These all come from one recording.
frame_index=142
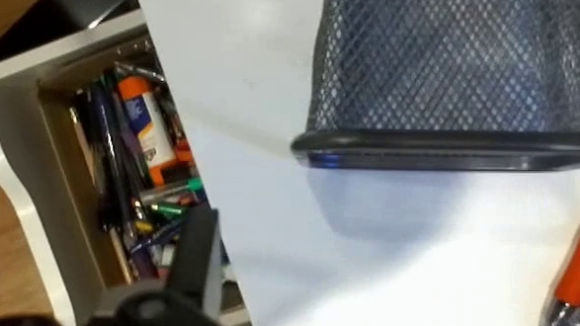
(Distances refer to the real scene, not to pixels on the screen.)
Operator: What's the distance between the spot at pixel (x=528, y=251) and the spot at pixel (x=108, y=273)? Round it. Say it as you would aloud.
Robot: forty-four centimetres
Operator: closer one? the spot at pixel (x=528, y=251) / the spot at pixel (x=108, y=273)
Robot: the spot at pixel (x=528, y=251)
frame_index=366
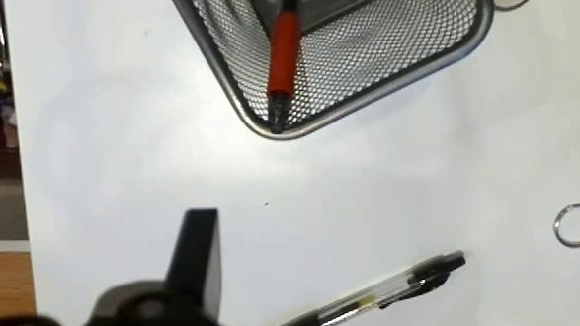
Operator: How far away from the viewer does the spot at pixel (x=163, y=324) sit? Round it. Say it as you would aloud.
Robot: eleven centimetres
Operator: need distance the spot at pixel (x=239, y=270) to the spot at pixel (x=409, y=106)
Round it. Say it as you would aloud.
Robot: thirteen centimetres
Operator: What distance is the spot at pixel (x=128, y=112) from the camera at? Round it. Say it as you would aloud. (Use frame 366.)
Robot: thirty-eight centimetres
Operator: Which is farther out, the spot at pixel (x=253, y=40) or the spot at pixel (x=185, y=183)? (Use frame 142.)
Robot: the spot at pixel (x=185, y=183)
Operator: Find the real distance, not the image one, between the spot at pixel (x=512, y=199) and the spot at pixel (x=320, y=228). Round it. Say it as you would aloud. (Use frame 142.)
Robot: eight centimetres
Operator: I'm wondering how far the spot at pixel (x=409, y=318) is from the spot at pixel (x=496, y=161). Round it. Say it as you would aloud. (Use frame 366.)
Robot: eleven centimetres
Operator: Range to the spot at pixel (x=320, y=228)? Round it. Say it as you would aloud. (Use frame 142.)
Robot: thirty centimetres
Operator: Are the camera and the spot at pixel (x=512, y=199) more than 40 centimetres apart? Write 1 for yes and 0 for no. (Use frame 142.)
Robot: 0
